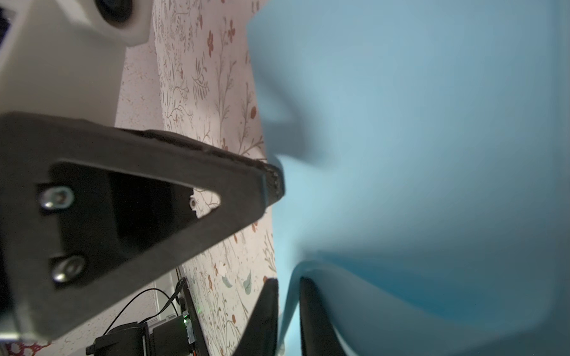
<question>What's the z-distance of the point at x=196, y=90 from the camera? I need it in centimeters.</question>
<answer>22.1</answer>
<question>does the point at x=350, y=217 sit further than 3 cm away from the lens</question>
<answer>Yep.</answer>
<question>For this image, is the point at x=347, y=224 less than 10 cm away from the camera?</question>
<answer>Yep.</answer>
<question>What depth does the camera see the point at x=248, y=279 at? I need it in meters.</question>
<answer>0.162</answer>
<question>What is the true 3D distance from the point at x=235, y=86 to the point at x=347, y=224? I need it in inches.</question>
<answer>4.4</answer>
